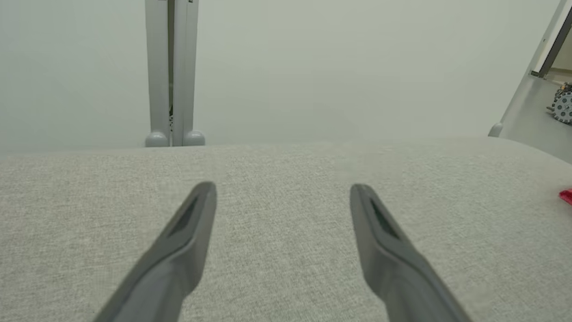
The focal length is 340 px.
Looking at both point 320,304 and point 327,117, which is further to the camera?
point 327,117

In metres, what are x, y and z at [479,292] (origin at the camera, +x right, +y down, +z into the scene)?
(0.121, 0.082, 0.209)

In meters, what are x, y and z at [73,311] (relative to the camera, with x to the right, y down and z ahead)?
(-0.101, 0.071, 0.148)

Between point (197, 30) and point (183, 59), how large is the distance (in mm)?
54

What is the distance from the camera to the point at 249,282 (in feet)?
0.596

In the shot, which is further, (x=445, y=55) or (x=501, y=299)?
(x=445, y=55)

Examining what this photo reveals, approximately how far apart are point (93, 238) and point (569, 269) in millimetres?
334

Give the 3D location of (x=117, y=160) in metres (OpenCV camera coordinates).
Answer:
(-0.145, -0.001, 0.281)

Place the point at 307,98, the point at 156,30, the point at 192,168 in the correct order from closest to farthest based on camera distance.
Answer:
the point at 192,168, the point at 156,30, the point at 307,98

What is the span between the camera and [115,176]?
25.6 centimetres

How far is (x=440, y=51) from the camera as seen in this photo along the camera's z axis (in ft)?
2.680

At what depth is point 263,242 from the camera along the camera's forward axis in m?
0.213

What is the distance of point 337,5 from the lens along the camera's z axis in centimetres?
64.2

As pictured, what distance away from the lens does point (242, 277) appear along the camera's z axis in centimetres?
18.4

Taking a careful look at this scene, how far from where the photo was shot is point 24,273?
0.527 feet

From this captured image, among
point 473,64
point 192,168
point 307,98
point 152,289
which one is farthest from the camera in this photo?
point 473,64

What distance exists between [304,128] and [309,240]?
0.549m

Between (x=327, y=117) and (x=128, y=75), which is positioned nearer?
(x=128, y=75)

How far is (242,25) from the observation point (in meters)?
0.586

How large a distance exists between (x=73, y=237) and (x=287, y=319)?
0.133m

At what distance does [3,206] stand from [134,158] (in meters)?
0.105

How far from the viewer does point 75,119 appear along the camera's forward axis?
1.783ft

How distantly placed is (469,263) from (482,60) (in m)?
0.838
